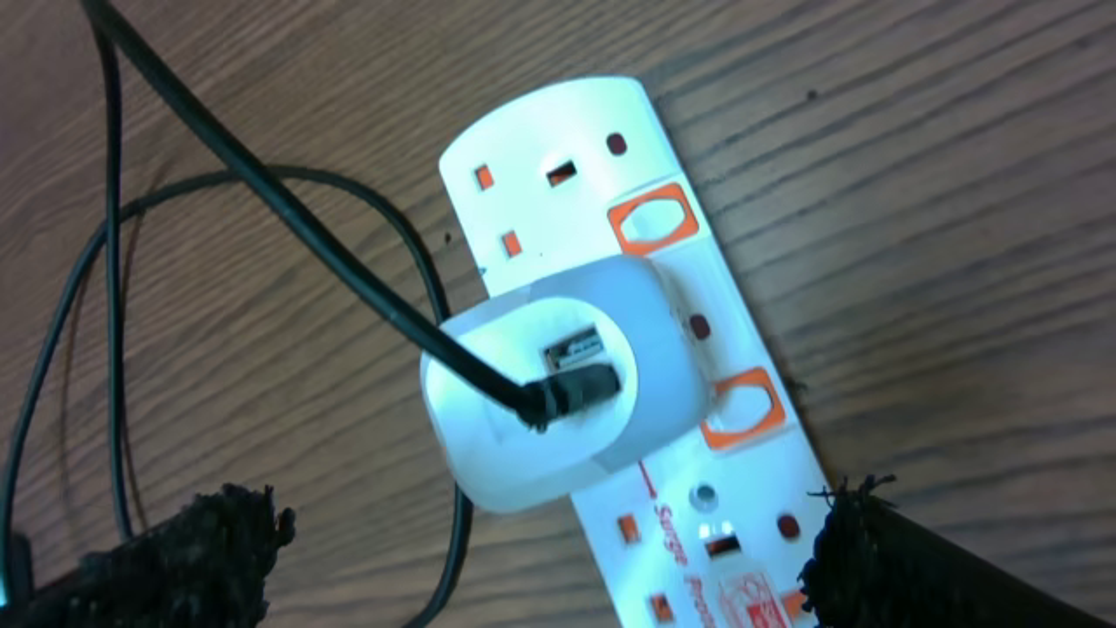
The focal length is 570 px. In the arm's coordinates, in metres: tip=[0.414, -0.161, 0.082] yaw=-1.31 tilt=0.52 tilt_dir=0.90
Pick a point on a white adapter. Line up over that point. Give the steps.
White adapter: at (595, 314)
Going straight down, the gripper lands at: (597, 469)
Offset right in the picture: about 0.000 m
Offset up in the picture: about 0.034 m
Picture right, in the arm's axes = (cos(yaw), sin(yaw)) = (cos(-1.31), sin(-1.31)) = (0.258, -0.966)
Picture up, in the arm's axes = (-sin(yaw), cos(yaw)) = (0.966, 0.258)
Move = offset right * picture right + offset up * picture up = 0.000 * (0.258, -0.966) + 0.034 * (0.966, 0.258) = (0.033, 0.009) m
Goal = tip + move = (0.414, -0.161) + (0.033, 0.009) = (0.447, -0.152) m
Length of the move = sqrt(0.033^2 + 0.009^2) = 0.034 m
Lined up before moving (within 0.02 m)? 0.034 >= 0.02, so no
